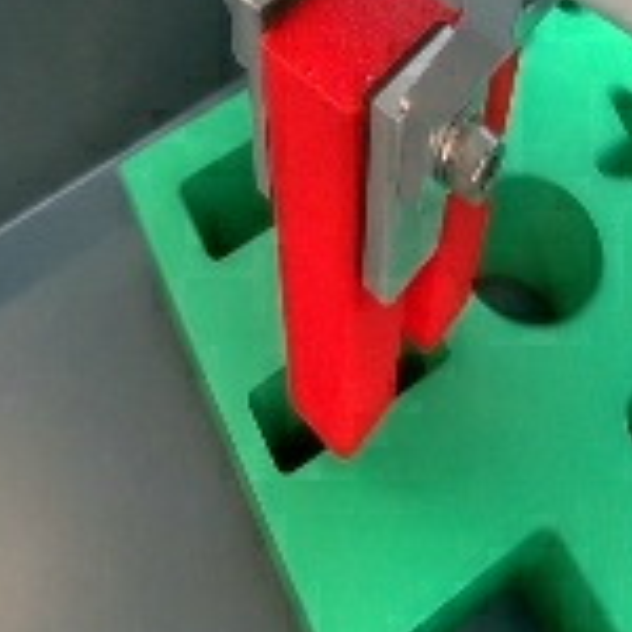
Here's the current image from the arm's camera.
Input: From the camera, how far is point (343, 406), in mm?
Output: 179
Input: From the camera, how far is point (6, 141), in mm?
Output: 299
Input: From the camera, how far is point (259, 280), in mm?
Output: 238
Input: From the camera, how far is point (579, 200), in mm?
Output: 248
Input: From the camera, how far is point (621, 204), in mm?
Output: 246
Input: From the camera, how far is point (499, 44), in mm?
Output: 106
